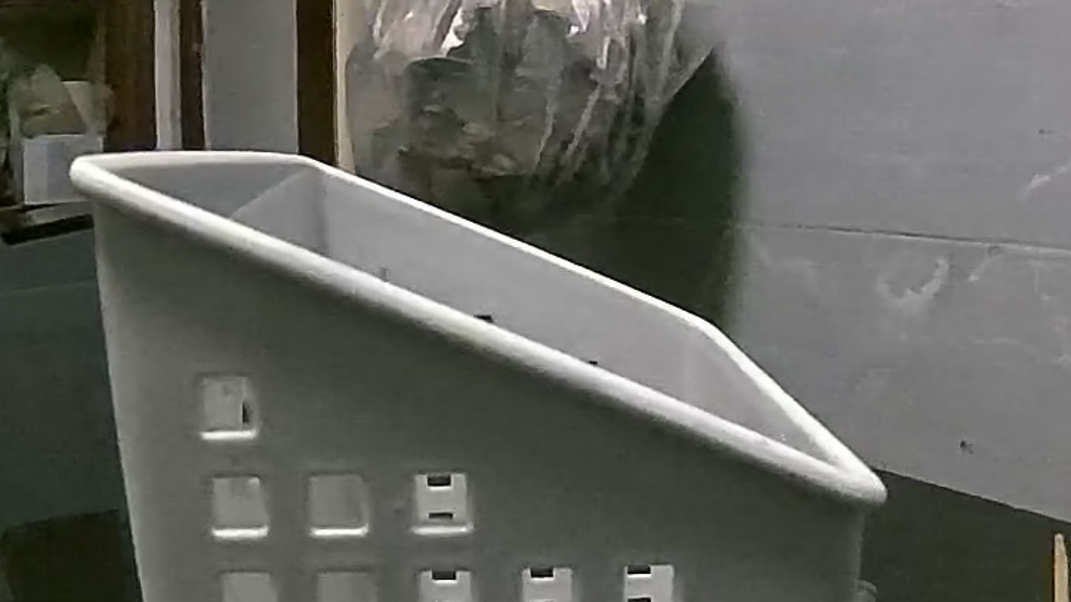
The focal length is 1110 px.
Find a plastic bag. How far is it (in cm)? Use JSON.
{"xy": [517, 62], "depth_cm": 59.4}
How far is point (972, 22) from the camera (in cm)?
54.0
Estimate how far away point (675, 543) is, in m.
0.101
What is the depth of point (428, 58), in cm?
57.7
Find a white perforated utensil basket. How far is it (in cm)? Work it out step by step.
Location: (500, 564)
Opposite edges: (142, 592), (855, 575)
Apparent size = sqrt((855 - 142)**2 + (592 - 575)**2) = 713 px
True size ~ 7.0 cm
Depth = focal length * true size / apparent size = 1110 * 7.0 / 713 = 10.9 cm
